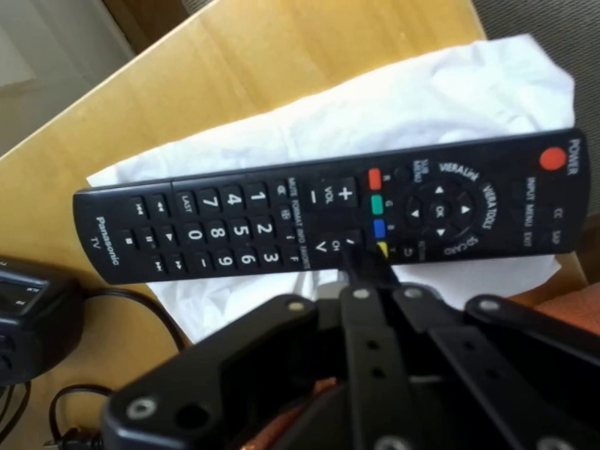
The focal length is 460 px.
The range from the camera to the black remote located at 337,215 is 19.0 centimetres.
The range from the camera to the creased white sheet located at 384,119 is 18.9 centimetres.
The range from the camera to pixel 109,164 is 21.9 centimetres.
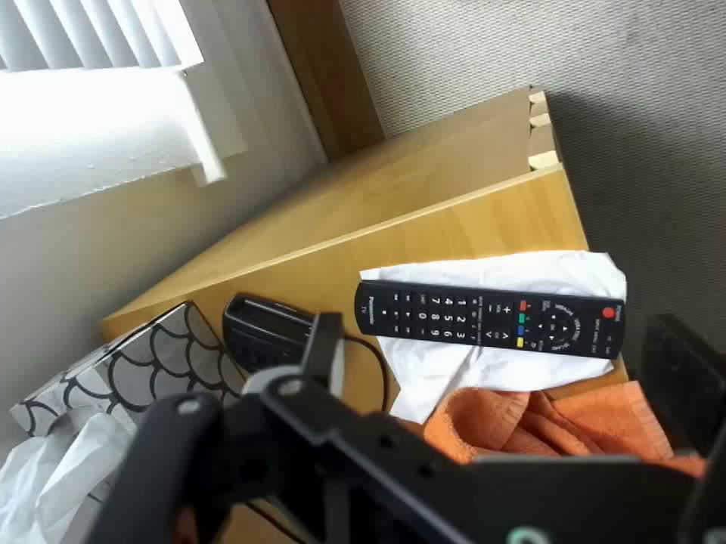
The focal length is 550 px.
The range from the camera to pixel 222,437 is 10.7 centimetres.
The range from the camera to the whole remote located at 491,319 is 44.1 centimetres.
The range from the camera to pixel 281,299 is 51.8 centimetres.
